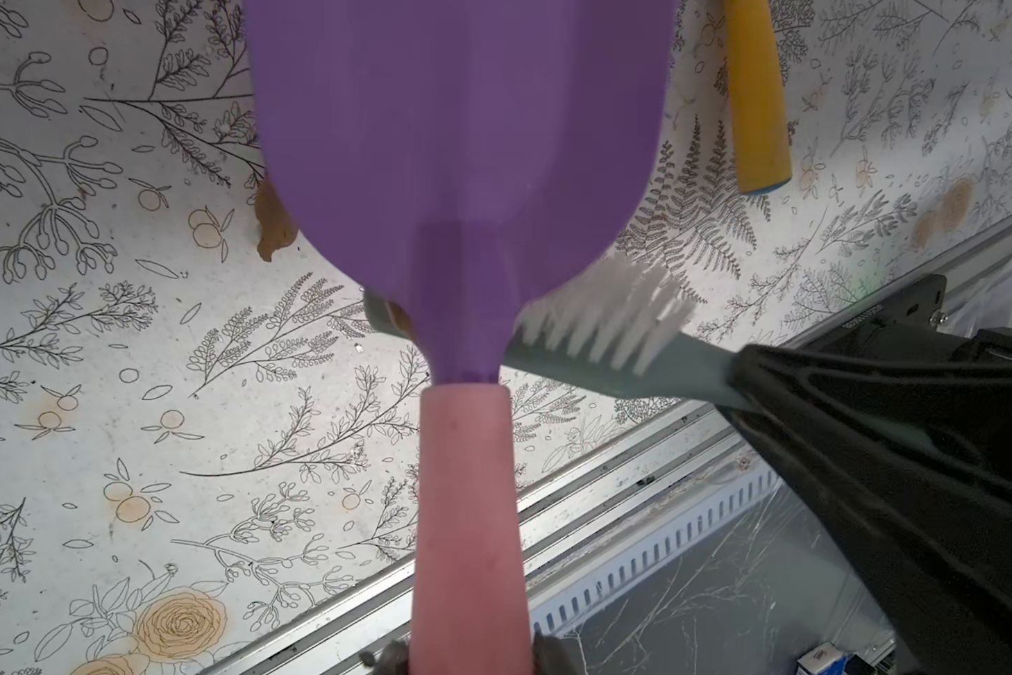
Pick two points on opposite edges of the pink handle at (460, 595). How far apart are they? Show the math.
True size ≈ 1.9 cm
Opposite edges: (414, 595), (525, 595)
Apparent size = 525 - 414 = 111 px
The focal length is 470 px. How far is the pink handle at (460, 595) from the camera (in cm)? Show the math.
Depth = focal length · true size / apparent size = 470 · 1.9 / 111 = 8.0 cm
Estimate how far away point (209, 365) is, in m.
0.20
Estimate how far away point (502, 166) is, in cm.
8.9
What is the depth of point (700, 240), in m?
0.28
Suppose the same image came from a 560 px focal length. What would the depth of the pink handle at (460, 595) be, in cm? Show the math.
Depth = focal length · true size / apparent size = 560 · 1.9 / 111 = 9.6 cm
